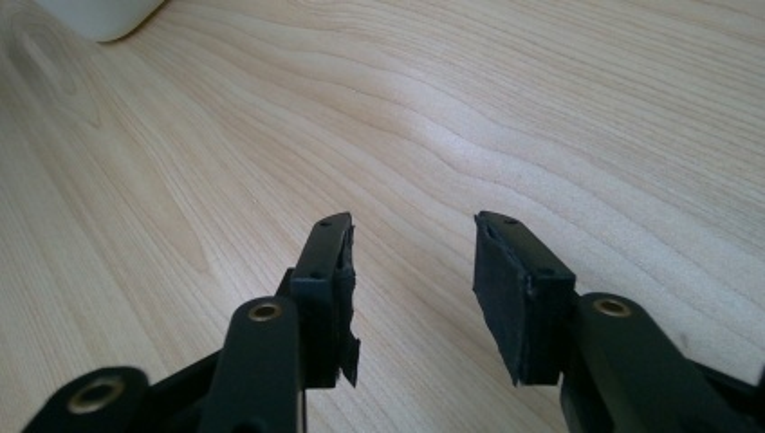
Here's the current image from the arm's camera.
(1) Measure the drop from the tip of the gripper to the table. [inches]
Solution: 1.8
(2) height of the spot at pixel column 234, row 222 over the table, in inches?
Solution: 0.0
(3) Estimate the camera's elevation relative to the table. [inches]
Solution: 5.9
